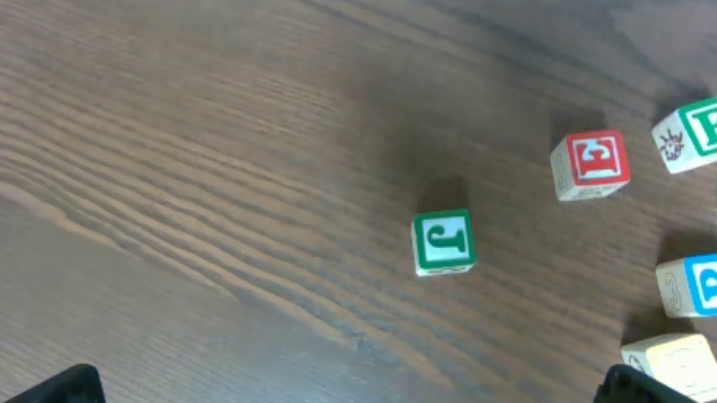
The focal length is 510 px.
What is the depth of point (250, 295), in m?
0.303
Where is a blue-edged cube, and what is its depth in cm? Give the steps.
Location: (706, 283)
Opposite edges: (702, 255), (711, 316)
Apparent span = sqrt((711 - 702)**2 + (316 - 255)**2) = 62 px
Actual span ~ 3.0 cm
Distance from the camera = focal length * actual span / apparent span = 510 * 3.0 / 62 = 24.7 cm
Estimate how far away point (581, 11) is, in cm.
32.5
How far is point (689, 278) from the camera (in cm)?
25.4
